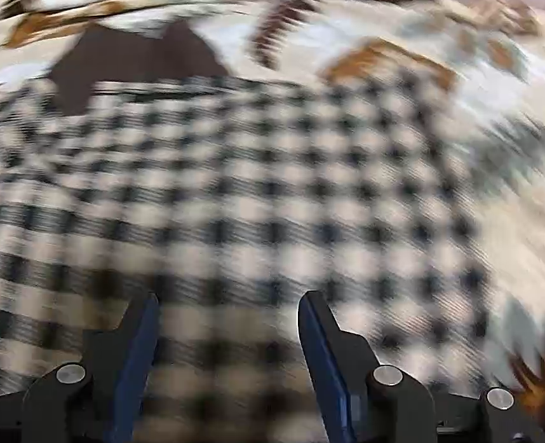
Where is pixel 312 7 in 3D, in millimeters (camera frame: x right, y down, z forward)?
(54, -255, 420)

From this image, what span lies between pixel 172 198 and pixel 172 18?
293 mm

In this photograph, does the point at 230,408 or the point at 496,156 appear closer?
the point at 230,408

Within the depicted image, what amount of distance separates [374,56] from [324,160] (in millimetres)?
191

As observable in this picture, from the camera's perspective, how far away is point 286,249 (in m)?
0.205

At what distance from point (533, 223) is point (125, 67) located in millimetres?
366

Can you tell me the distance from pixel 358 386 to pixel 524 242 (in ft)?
0.781

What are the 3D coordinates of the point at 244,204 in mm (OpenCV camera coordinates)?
(-16, -9, 220)

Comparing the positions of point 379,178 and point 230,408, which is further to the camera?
point 379,178

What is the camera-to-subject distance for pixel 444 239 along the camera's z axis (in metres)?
0.215

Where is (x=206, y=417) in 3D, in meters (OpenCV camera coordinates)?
(-0.029, 0.093, 0.166)

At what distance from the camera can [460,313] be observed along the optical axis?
0.638ft

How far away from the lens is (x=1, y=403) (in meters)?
0.065

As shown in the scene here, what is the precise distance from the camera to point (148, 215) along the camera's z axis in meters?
0.209

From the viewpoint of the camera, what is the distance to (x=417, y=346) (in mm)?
183

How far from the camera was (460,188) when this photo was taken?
8.93 inches

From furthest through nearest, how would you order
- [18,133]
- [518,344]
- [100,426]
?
[18,133], [518,344], [100,426]

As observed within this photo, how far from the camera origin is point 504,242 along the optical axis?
250mm

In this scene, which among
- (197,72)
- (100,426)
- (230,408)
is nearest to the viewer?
(100,426)

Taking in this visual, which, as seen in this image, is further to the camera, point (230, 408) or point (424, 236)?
point (424, 236)

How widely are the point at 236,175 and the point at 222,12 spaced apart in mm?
291

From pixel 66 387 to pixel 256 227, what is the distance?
0.496 ft

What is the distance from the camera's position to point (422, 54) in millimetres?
366
